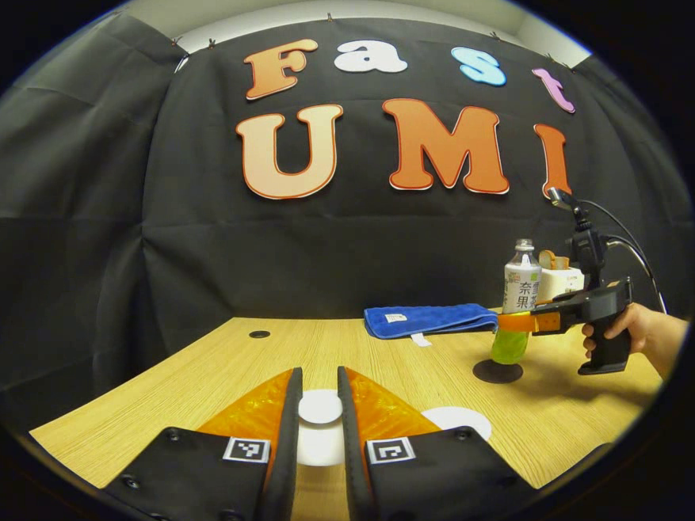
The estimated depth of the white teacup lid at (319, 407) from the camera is 10.2 cm.
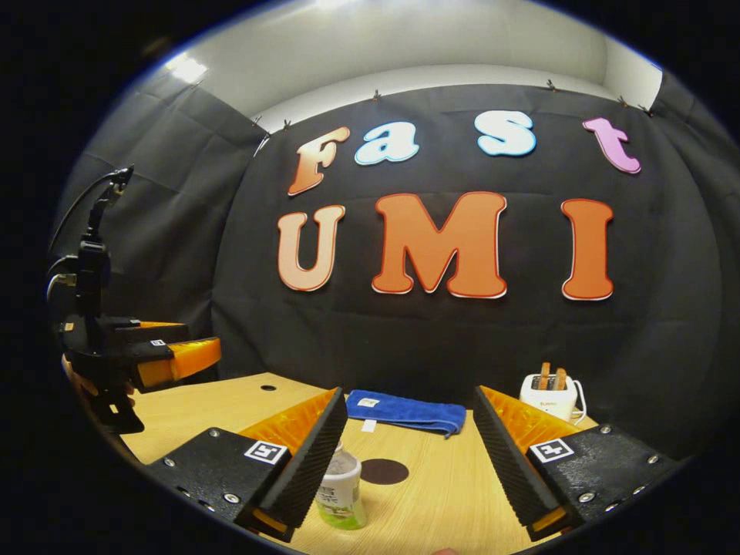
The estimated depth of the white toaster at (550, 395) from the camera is 29.1 cm.
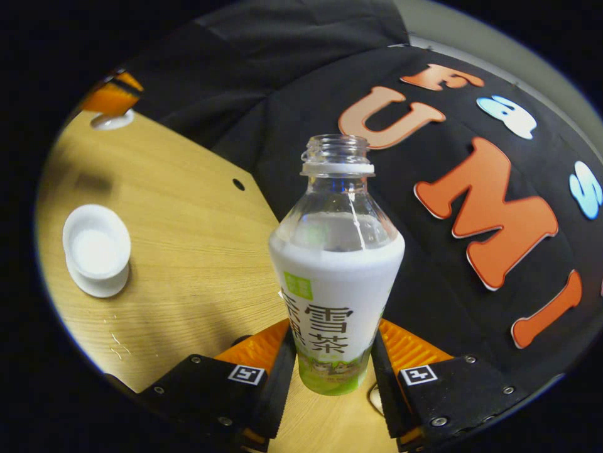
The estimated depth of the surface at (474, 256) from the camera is 30.5 cm.
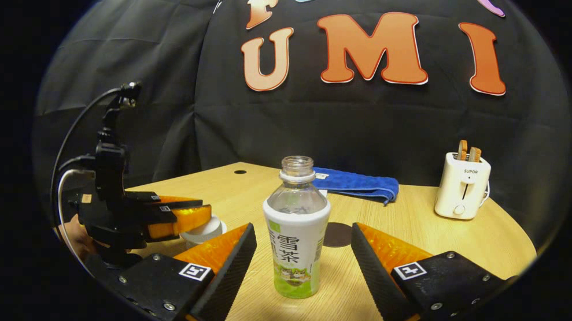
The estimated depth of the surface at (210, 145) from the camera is 89.4 cm.
